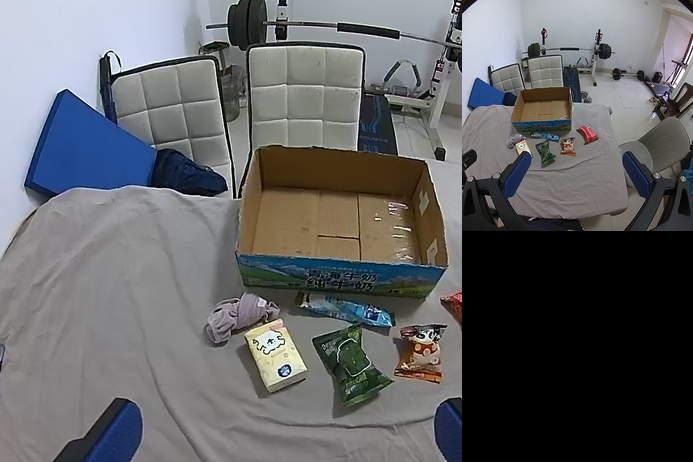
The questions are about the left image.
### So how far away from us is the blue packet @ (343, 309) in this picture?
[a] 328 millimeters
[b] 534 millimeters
b

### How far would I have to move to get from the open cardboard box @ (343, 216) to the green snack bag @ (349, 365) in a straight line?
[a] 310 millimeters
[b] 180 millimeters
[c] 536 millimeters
a

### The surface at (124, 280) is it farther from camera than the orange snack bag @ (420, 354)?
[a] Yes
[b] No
a

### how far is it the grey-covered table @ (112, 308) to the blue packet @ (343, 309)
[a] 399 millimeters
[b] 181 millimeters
a

